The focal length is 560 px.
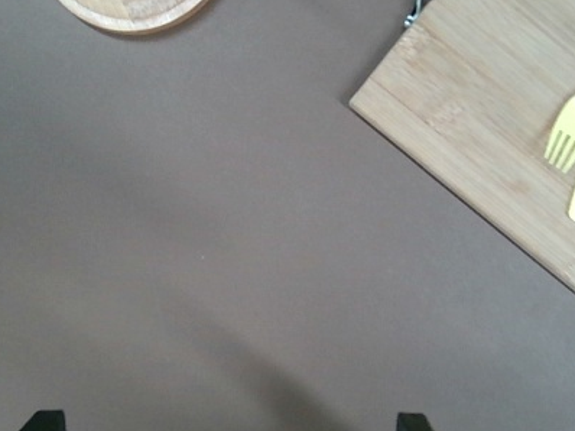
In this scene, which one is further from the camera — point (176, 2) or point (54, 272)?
point (54, 272)

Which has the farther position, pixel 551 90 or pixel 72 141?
pixel 72 141

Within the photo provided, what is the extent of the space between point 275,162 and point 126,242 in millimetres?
119

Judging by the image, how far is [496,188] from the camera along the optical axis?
0.369 meters

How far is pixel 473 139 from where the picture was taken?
0.367m

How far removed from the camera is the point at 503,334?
15.42 inches

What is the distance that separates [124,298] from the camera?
0.395 metres

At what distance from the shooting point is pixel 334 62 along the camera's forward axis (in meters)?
0.381

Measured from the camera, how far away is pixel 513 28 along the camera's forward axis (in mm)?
361

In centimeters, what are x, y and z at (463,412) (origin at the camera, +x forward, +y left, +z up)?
(39.7, -12.4, -14.0)

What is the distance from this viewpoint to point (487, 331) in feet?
1.285

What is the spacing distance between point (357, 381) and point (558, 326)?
144mm

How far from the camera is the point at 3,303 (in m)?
0.398

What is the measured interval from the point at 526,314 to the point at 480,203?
8.8cm

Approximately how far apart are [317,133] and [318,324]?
0.435ft

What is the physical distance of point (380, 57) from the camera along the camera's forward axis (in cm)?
38.0

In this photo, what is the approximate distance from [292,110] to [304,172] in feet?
0.140

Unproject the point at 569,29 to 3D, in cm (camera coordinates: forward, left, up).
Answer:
(36.0, -17.7, 11.6)

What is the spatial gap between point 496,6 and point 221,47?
0.585 feet

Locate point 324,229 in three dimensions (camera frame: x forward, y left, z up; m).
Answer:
(0.389, -0.025, -0.010)
